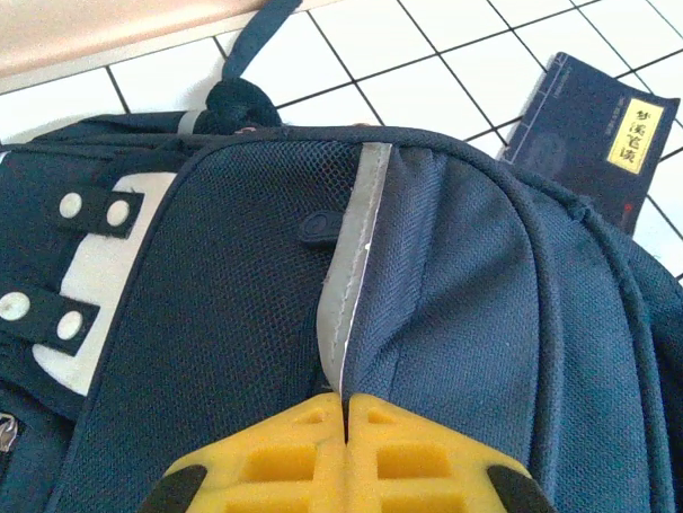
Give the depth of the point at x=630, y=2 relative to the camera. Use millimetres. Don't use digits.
five hundred thirty millimetres
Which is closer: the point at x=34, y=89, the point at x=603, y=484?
the point at x=603, y=484
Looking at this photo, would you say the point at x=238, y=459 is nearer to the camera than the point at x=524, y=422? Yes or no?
yes
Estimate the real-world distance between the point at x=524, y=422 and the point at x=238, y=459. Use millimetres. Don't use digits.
seventy-eight millimetres
